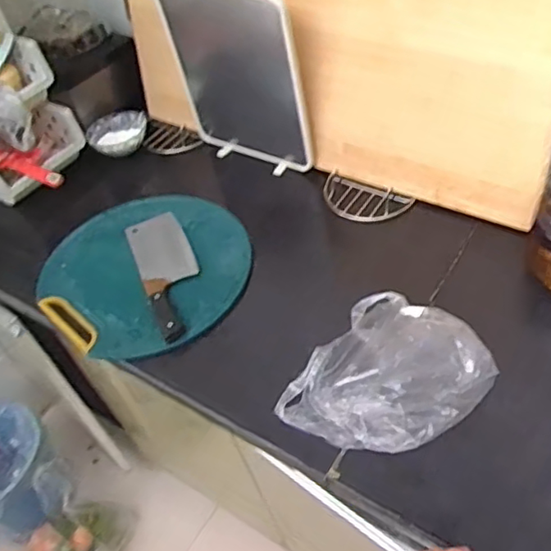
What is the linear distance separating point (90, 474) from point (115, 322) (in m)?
0.723

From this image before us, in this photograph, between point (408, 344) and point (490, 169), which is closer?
point (408, 344)

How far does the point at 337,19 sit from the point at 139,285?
53.9 centimetres

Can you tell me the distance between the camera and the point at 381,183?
1.029 meters

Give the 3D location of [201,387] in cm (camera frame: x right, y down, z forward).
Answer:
(-10.7, 16.4, 94.3)

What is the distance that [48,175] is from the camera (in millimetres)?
1168

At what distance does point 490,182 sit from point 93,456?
4.059ft

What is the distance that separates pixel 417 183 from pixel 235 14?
534 millimetres

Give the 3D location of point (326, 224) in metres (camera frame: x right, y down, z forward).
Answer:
(0.094, -0.093, 1.061)

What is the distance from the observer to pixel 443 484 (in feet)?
2.290

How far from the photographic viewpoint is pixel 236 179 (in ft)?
4.101

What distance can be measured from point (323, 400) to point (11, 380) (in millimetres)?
1153

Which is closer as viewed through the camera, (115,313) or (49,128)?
(115,313)

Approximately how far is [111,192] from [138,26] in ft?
1.177

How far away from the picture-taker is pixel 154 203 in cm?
117.3

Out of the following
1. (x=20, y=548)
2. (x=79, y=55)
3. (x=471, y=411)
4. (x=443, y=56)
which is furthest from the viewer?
(x=20, y=548)

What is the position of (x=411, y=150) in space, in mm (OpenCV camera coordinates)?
(228, -210, 958)

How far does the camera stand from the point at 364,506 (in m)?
0.728

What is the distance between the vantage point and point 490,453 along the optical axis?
2.259 feet

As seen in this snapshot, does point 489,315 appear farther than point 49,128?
No

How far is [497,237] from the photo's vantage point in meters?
0.925

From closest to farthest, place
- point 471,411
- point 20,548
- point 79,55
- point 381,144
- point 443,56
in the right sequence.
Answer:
point 471,411, point 443,56, point 381,144, point 79,55, point 20,548

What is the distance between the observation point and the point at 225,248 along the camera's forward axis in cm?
102.6
